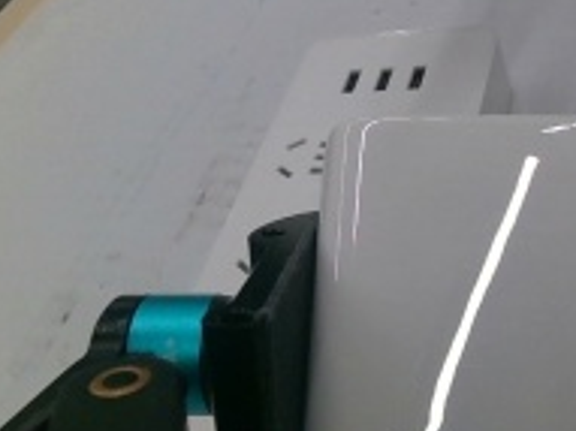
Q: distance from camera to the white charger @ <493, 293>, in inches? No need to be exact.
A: around 4in
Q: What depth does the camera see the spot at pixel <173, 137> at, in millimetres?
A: around 357mm
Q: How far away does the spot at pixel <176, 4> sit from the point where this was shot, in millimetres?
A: around 454mm
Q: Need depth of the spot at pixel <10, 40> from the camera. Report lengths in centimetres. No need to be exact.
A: around 52cm
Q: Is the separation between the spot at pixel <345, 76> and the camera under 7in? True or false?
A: false
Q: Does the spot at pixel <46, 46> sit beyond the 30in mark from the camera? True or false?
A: false
